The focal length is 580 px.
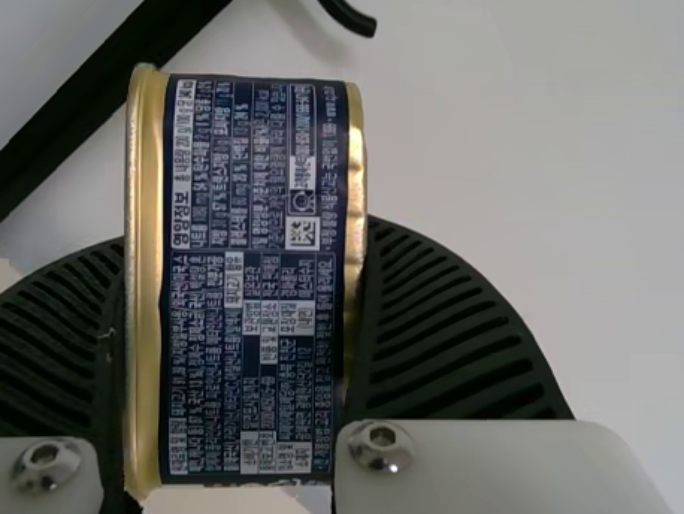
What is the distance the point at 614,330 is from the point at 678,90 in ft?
0.749

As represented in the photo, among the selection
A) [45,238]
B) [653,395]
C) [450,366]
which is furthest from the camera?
[653,395]

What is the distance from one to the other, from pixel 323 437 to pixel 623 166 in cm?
43.2

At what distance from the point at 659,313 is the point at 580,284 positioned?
0.250 feet

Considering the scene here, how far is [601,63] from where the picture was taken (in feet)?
1.401

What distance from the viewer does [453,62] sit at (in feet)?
1.425

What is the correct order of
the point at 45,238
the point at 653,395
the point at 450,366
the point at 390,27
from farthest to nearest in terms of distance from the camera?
the point at 653,395, the point at 45,238, the point at 390,27, the point at 450,366

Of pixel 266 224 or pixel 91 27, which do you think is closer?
pixel 266 224

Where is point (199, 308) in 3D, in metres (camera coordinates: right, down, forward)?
(-0.027, 0.010, 0.108)

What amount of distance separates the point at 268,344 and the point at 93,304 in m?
0.033

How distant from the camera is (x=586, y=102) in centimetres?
44.4

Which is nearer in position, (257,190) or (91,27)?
(257,190)

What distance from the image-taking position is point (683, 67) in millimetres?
426

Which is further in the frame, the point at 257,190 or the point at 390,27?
the point at 390,27

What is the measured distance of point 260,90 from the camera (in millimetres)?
108

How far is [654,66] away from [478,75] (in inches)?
4.82

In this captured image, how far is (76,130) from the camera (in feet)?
1.435

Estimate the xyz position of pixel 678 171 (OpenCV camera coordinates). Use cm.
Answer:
(26.1, -6.7, 46.8)

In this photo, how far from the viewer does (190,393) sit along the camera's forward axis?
11.0cm

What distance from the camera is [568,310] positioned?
0.557 m

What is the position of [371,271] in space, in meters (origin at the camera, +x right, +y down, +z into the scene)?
(0.005, 0.003, 0.113)

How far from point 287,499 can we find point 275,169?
0.594 m

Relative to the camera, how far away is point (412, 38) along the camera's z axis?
425mm
